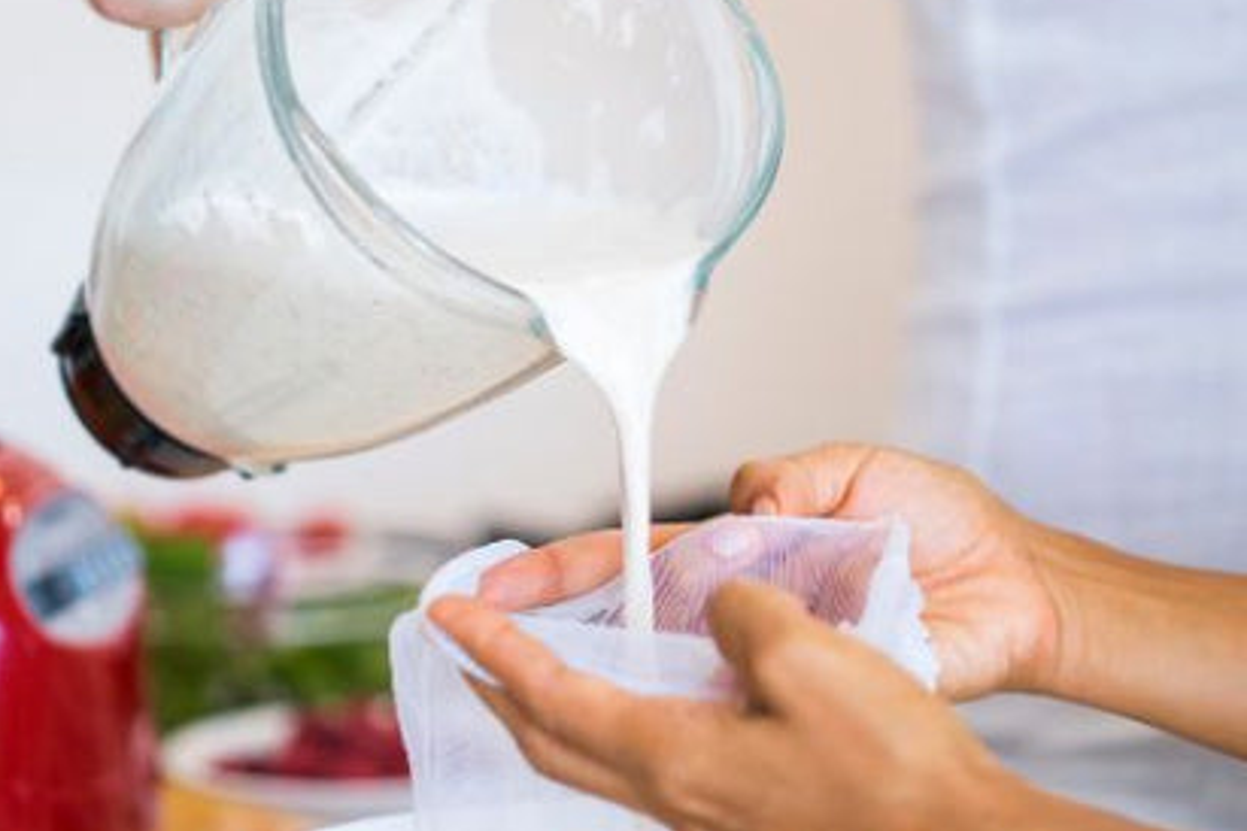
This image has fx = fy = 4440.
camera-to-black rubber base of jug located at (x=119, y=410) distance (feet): 4.2
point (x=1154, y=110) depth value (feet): 4.9
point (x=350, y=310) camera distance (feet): 3.8
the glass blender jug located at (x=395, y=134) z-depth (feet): 4.0
